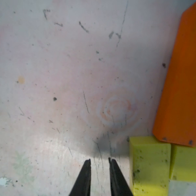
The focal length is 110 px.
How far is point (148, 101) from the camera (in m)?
0.096
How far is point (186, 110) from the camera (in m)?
0.081
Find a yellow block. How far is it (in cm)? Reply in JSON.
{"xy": [149, 163], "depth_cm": 9.1}
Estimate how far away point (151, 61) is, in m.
0.090
